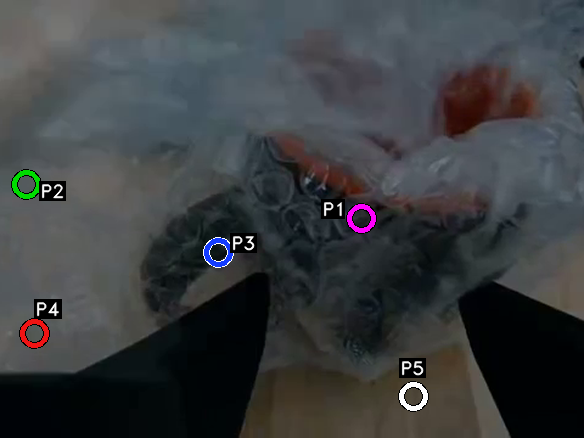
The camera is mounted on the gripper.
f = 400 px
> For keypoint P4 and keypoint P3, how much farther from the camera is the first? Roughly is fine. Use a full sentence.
The additional distance from the camera to keypoint P4, beyond keypoint P3, is 82 mm.
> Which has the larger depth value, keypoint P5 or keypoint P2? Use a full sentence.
In terms of distance to the camera, between keypoint P5 and keypoint P2 the larger belongs to keypoint P2.
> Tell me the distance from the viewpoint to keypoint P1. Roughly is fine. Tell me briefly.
From the lens, keypoint P1 is about 85 mm away.
